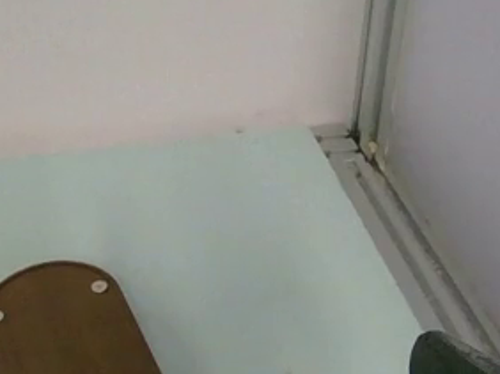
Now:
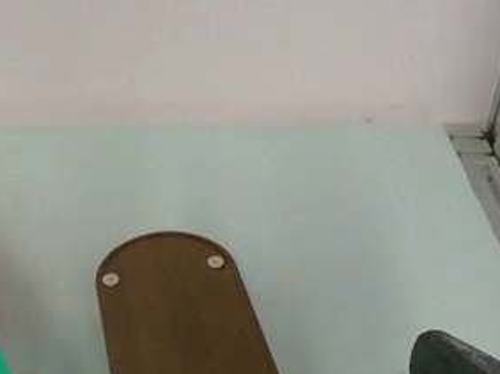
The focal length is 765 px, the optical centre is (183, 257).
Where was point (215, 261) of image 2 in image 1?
[99, 285]
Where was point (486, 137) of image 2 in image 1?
[351, 135]
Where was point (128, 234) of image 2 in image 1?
[10, 269]
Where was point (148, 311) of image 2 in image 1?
[35, 343]
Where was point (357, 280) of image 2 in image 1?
[239, 287]
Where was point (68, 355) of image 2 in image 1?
out of view
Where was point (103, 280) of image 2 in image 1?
out of view
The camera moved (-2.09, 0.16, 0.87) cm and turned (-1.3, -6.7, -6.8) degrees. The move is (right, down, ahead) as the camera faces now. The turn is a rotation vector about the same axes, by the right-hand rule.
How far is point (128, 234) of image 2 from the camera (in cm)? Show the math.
Same point in image 1: (10, 269)
Lens distortion: small
With the camera's turn undone = (10, 269) rotated by (1.3, 6.7, 6.8) degrees = (103, 237)
Parallax in x = 103 - 128 = -25 px
Pixels from centre = 103 - 183 = -80 px
Depth = (focal length * move right - pixels from centre * move ahead) / parallax = (765 * (-2.09) - (-80) * 0.87) / (-25) = (-1598.85 - (-69.6)) / (-25) = -1529.25 / (-25) = 61.2 cm
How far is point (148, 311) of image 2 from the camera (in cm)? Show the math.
Same point in image 1: (35, 343)
Lens distortion: small
With the camera's turn undone = (35, 343) rotated by (1.3, 6.7, 6.8) degrees = (118, 312)
Parallax in x = 118 - 148 = -30 px
Pixels from centre = 118 - 183 = -65 px
Depth = (focal length * move right - pixels from centre * move ahead) / parallax = (765 * (-2.09) - (-65) * 0.87) / (-30) = (-1598.85 - (-56.55)) / (-30) = -1542.3 / (-30) = 51.4 cm
